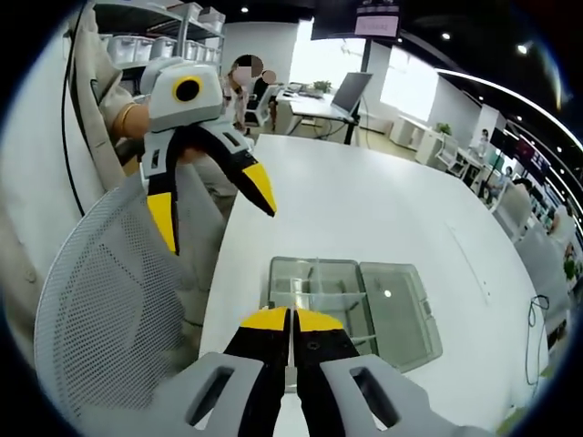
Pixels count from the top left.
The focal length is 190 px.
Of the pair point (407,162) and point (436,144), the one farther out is point (436,144).
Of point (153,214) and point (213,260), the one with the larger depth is point (213,260).
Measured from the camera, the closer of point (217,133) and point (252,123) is point (217,133).
